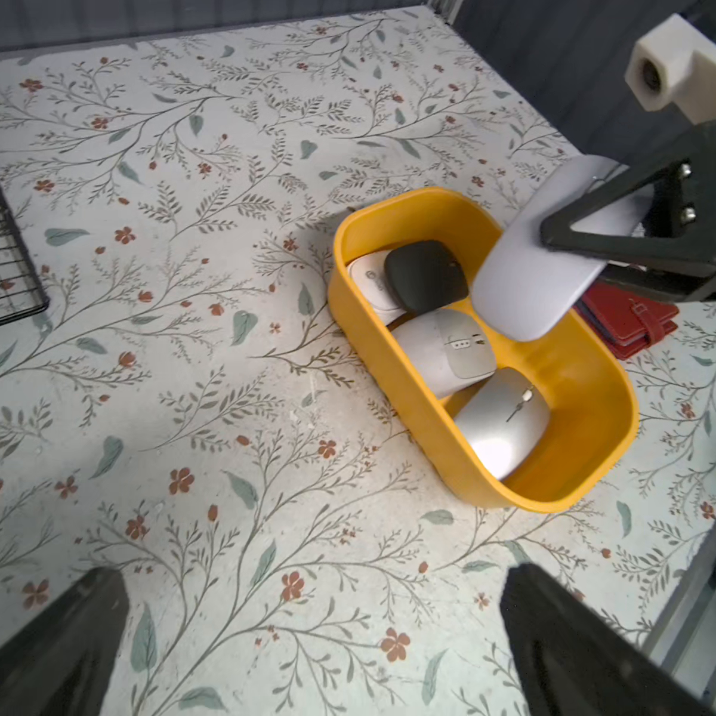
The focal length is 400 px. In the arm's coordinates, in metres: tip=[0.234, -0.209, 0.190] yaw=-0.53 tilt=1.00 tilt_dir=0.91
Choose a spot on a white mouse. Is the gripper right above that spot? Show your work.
White mouse: pixel (450, 355)
Going straight down, the gripper lands at: (251, 593)
Error right in the image ≈ 0.138 m
Error up in the image ≈ 0.150 m
Image right, in the arm's axes = (cos(yaw), sin(yaw)) = (cos(-0.53), sin(-0.53)) = (0.863, -0.506)
Image up, in the arm's axes = (-sin(yaw), cos(yaw)) = (0.506, 0.863)
Move = error right · image right + error up · image up = 0.138 · (0.863, -0.506) + 0.150 · (0.506, 0.863) = (0.195, 0.060) m
Target = tip + move = (0.234, -0.209) + (0.195, 0.060) = (0.429, -0.149) m
Distance to move = √(0.195² + 0.060²) = 0.204 m
Lined up (within 0.02 m)? 0.204 ≥ 0.02, so no
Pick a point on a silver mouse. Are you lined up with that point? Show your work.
Silver mouse: pixel (502, 422)
Going straight down, the gripper lands at: (251, 593)
Error right in the image ≈ 0.179 m
Error up in the image ≈ 0.107 m
Image right, in the arm's axes = (cos(yaw), sin(yaw)) = (cos(-0.53), sin(-0.53)) = (0.863, -0.506)
Image up, in the arm's axes = (-sin(yaw), cos(yaw)) = (0.506, 0.863)
Move = error right · image right + error up · image up = 0.179 · (0.863, -0.506) + 0.107 · (0.506, 0.863) = (0.209, 0.002) m
Target = tip + move = (0.234, -0.209) + (0.209, 0.002) = (0.443, -0.207) m
Distance to move = √(0.209² + 0.002²) = 0.209 m
Lined up (within 0.02 m)? 0.209 ≥ 0.02, so no
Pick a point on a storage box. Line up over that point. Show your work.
Storage box: pixel (543, 499)
Going straight down, the gripper lands at: (251, 593)
Error right in the image ≈ 0.182 m
Error up in the image ≈ 0.050 m
Image right, in the arm's axes = (cos(yaw), sin(yaw)) = (cos(-0.53), sin(-0.53)) = (0.863, -0.506)
Image up, in the arm's axes = (-sin(yaw), cos(yaw)) = (0.506, 0.863)
Move = error right · image right + error up · image up = 0.182 · (0.863, -0.506) + 0.050 · (0.506, 0.863) = (0.182, -0.049) m
Target = tip + move = (0.234, -0.209) + (0.182, -0.049) = (0.416, -0.258) m
Distance to move = √(0.182² + (-0.049)²) = 0.188 m
Lined up before the move (within 0.02 m)? 0.188 ≥ 0.02, so no
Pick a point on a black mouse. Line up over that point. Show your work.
Black mouse: pixel (425, 276)
Going straight down, the gripper lands at: (251, 593)
Error right in the image ≈ 0.122 m
Error up in the image ≈ 0.212 m
Image right, in the arm's axes = (cos(yaw), sin(yaw)) = (cos(-0.53), sin(-0.53)) = (0.863, -0.506)
Image up, in the arm's axes = (-sin(yaw), cos(yaw)) = (0.506, 0.863)
Move = error right · image right + error up · image up = 0.122 · (0.863, -0.506) + 0.212 · (0.506, 0.863) = (0.213, 0.121) m
Target = tip + move = (0.234, -0.209) + (0.213, 0.121) = (0.447, -0.088) m
Distance to move = √(0.213² + 0.121²) = 0.245 m
Lined up before the move (within 0.02 m)? 0.245 ≥ 0.02, so no
